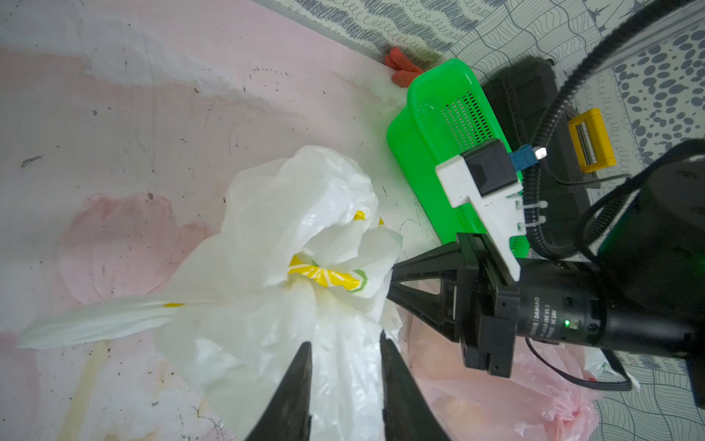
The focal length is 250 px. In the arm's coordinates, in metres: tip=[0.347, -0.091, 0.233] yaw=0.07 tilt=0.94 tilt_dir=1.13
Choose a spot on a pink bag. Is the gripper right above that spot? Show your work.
Pink bag: pixel (532, 406)
Going straight down, the gripper lands at: (234, 319)
Offset right in the image: about 0.294 m
Offset up in the image: about -0.088 m
Image right, in the arm's axes = (cos(yaw), sin(yaw)) = (cos(0.07), sin(0.07)) = (0.998, 0.070)
Image up, in the arm's axes = (-sin(yaw), cos(yaw)) = (-0.070, 0.998)
Move = offset right * image right + offset up * image up = 0.294 * (0.998, 0.070) + (-0.088) * (-0.070, 0.998) = (0.300, -0.067) m
Target = tip + move = (0.347, -0.091) + (0.300, -0.067) = (0.647, -0.158) m
Distance to move = sqrt(0.300^2 + (-0.067)^2) = 0.307 m
Lined up (within 0.02 m)? 0.307 >= 0.02, so no
